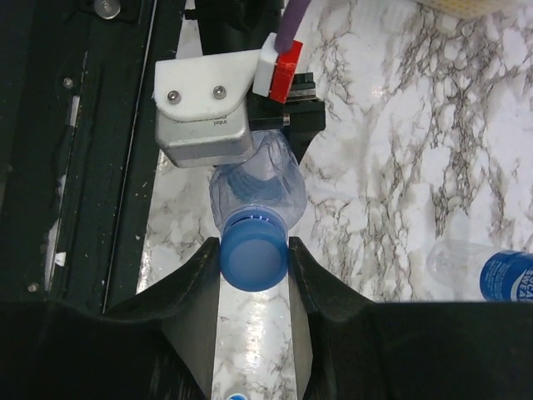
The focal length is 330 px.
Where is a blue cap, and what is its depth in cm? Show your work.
Location: (254, 250)
Opposite edges: (254, 215), (254, 291)
Span in the image = 291 - 215 = 76 px
Real span ≈ 3.3 cm
Depth = focal length × real span / span in the image = 330 × 3.3 / 76 = 14.3 cm
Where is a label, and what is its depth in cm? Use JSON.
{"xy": [505, 279], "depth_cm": 31.2}
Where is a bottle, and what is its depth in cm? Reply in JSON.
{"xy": [258, 193], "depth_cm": 18.0}
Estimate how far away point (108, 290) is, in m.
0.391
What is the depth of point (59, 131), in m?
0.377
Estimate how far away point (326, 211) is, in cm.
42.1
